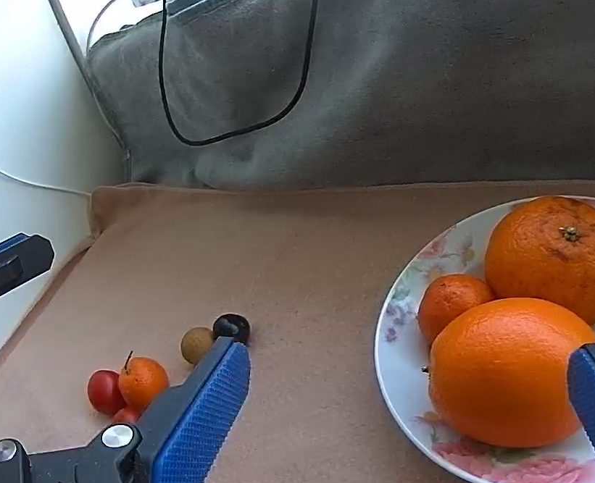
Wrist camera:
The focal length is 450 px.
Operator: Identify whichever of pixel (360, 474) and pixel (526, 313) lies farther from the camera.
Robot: pixel (360, 474)
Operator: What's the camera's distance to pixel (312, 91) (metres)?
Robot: 0.312
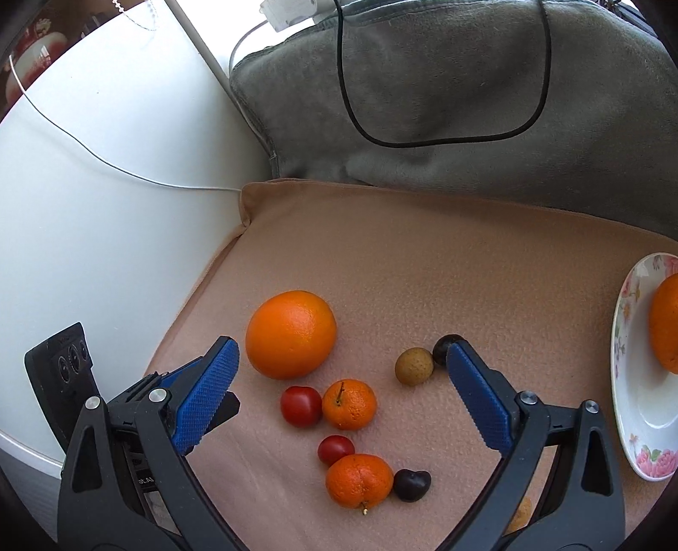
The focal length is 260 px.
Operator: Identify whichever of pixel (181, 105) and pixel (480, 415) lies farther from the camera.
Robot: pixel (181, 105)
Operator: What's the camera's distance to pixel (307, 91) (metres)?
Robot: 0.220
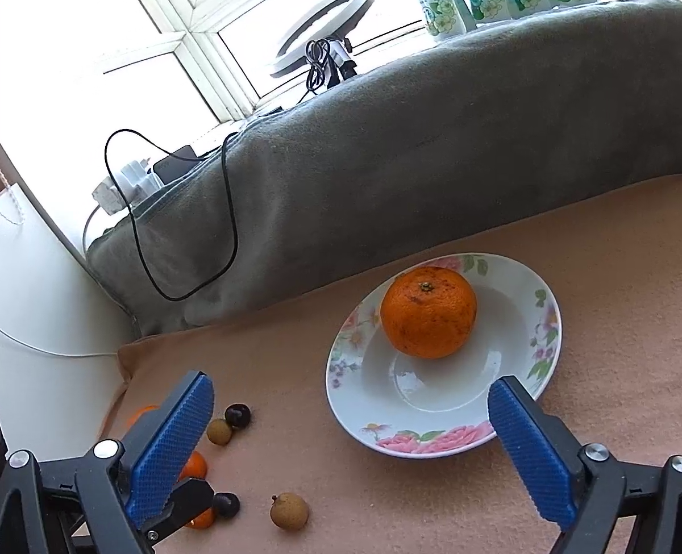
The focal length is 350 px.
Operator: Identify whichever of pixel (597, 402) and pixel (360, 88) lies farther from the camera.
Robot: pixel (360, 88)
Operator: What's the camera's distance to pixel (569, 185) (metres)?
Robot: 0.271
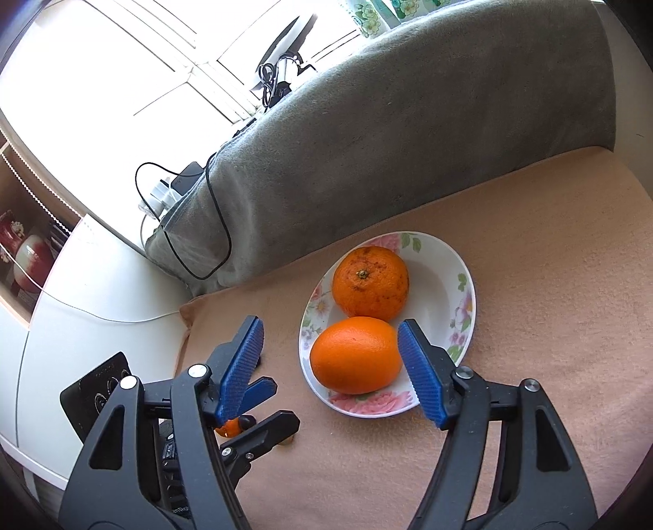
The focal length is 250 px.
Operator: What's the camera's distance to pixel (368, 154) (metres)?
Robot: 0.221
